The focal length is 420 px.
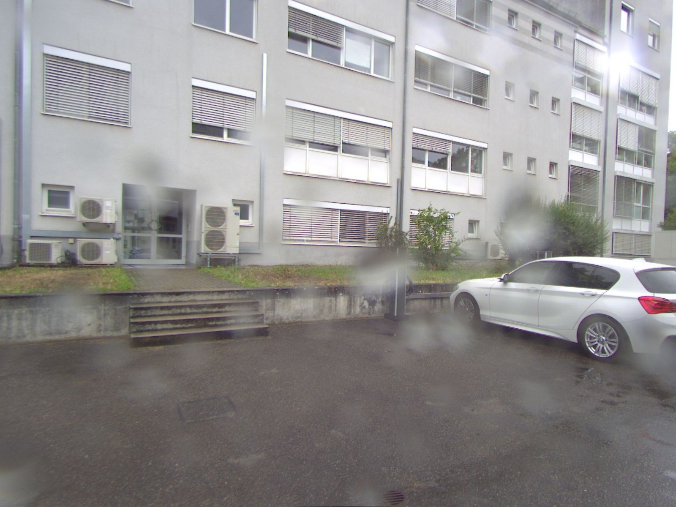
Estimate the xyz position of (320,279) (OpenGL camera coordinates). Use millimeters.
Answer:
(-383, -535, -8867)

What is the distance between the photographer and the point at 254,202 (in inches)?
515

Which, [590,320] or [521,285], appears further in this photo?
[521,285]

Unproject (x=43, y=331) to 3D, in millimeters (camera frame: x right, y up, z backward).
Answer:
(-4171, -1063, -6014)

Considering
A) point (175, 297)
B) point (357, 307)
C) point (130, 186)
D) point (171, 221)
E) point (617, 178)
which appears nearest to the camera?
point (175, 297)

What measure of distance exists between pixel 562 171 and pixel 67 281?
21.6m

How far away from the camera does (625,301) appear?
557 centimetres

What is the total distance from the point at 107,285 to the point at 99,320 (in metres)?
0.59

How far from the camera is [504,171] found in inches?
737

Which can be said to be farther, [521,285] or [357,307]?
[357,307]

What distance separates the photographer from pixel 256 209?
1311 centimetres

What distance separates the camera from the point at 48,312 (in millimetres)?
6029

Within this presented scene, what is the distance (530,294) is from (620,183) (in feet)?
72.2

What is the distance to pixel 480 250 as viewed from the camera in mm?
18066

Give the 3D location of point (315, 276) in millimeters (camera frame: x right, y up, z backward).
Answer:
(-497, -499, -9480)

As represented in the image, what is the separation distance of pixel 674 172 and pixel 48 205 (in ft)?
128

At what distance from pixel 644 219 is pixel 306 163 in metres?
23.0

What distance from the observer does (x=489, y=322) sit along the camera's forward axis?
8.14 metres

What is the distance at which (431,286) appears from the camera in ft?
31.5

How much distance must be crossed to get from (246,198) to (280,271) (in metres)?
3.79

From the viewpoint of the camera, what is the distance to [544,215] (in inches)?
525

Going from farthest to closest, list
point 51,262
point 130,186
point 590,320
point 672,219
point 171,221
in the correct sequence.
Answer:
1. point 672,219
2. point 171,221
3. point 130,186
4. point 51,262
5. point 590,320

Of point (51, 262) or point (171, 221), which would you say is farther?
point (171, 221)
